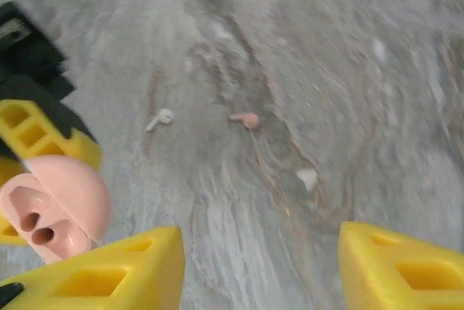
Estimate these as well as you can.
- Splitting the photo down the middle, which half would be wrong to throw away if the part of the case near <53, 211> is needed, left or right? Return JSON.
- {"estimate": "left"}
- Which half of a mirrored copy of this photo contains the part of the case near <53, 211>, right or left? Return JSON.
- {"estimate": "right"}
